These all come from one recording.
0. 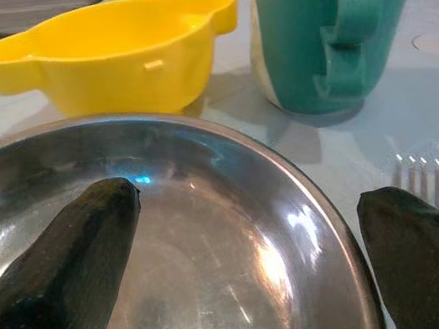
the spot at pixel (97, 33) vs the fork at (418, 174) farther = the spot at pixel (97, 33)
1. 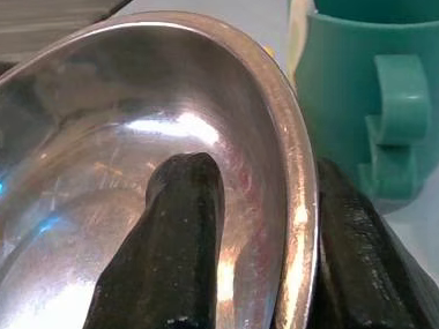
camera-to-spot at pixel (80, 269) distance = 14.8cm
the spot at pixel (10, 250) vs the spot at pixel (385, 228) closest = the spot at pixel (385, 228)
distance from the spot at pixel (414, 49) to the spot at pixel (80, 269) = 13.4cm
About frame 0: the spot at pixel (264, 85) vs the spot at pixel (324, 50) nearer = the spot at pixel (324, 50)
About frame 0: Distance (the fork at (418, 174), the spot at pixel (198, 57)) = 12.2cm
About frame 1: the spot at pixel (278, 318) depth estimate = 6.6cm
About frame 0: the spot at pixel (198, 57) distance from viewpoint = 18.0cm
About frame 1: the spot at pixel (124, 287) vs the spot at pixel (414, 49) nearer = the spot at pixel (124, 287)
